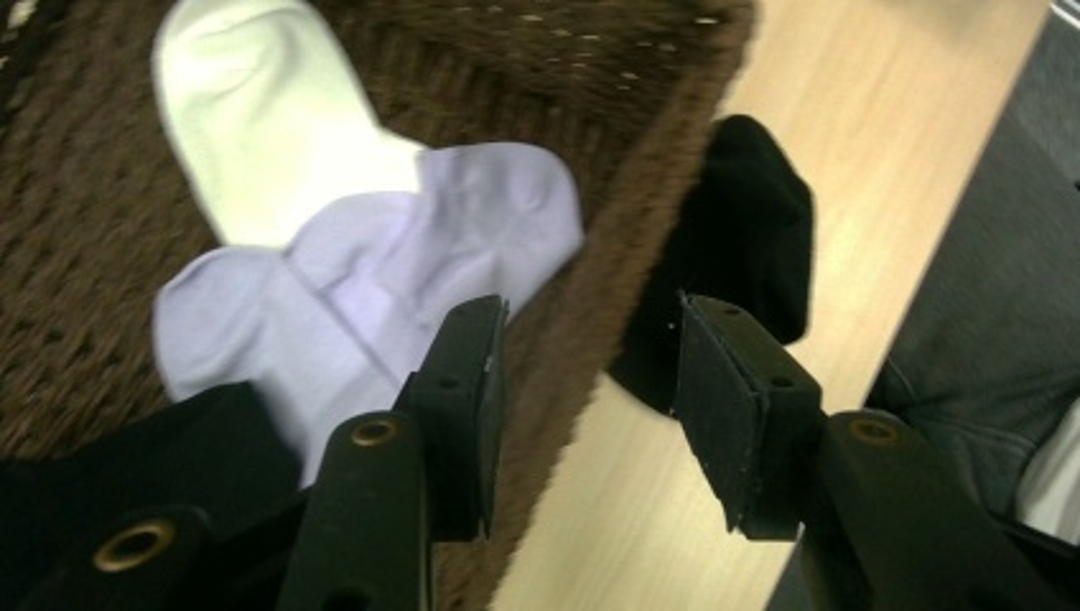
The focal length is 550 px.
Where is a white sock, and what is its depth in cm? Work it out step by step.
Position in the image: (284, 146)
Opposite edges: (175, 146), (353, 72)
Span in the image = √((353 - 175)² + (146 - 72)²) = 193 px
True span ≈ 8.2 cm
Depth = focal length × true span / span in the image = 550 × 8.2 / 193 = 23.4 cm
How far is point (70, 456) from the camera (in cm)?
19.1
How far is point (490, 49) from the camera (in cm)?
23.0
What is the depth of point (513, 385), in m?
0.256
